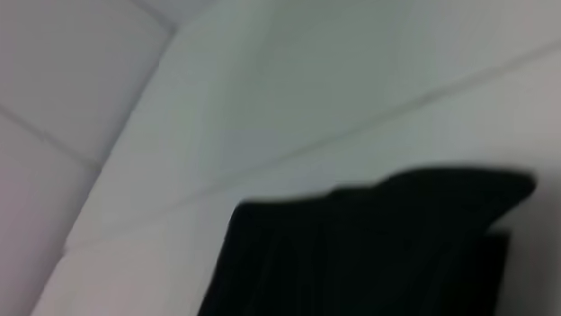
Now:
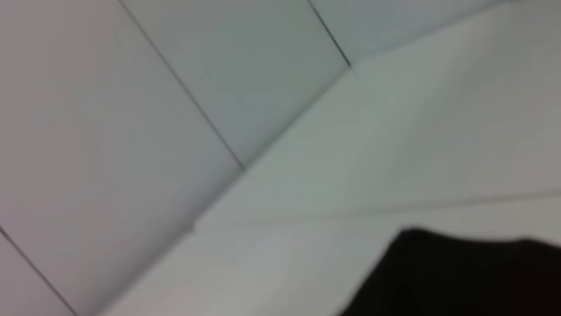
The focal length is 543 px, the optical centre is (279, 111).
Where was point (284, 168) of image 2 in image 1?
[133, 157]
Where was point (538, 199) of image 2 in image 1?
[349, 133]
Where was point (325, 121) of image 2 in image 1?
[162, 95]
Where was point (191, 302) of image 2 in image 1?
out of view
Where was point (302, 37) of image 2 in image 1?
[112, 12]
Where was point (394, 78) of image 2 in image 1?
[215, 32]
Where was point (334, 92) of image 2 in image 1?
[165, 59]
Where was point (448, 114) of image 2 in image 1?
[266, 61]
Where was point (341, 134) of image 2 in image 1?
[178, 105]
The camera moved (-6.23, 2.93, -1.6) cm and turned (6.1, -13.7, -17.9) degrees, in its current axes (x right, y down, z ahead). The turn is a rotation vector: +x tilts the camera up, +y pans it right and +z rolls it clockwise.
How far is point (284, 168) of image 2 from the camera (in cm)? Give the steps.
In image 1: (133, 157)
Lens distortion: small
With the camera's turn undone = (133, 157) rotated by (-6.1, 13.7, 17.9) degrees = (248, 186)
Shift in x = 248 - 284 = -36 px
Pixels from centre = 248 - 279 = -31 px
Depth = (focal length * move right - pixels from centre * move ahead) / shift = (543 * (-6.23) - (-31) * (-1.6)) / (-36) = (-3382.89 - 49.6) / (-36) = -3432.49 / (-36) = 95.3 cm
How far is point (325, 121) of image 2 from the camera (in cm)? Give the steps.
In image 1: (162, 95)
Lens distortion: small
With the camera's turn undone = (162, 95) rotated by (-6.1, 13.7, 17.9) degrees = (293, 137)
Shift in x = 293 - 325 = -32 px
Pixels from centre = 293 - 279 = 14 px
Depth = (focal length * move right - pixels from centre * move ahead) / shift = (543 * (-6.23) - 14 * (-1.6)) / (-32) = (-3382.89 - (-22.4)) / (-32) = -3360.49 / (-32) = 105.0 cm
